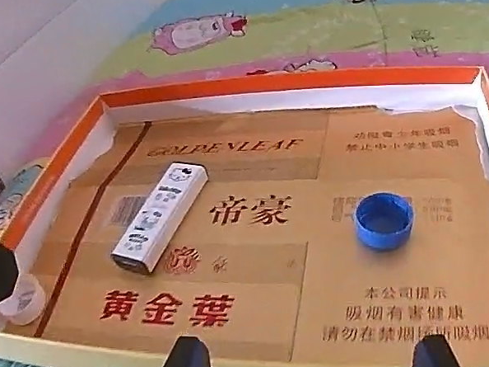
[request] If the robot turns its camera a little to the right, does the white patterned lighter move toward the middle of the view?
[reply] no
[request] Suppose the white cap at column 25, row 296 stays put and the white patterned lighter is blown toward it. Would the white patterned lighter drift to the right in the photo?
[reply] no
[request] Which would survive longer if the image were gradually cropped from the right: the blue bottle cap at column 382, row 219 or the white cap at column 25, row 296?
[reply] the white cap
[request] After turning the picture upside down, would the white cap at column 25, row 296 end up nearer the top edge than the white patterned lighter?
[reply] yes
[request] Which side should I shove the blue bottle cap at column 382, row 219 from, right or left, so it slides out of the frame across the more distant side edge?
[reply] right
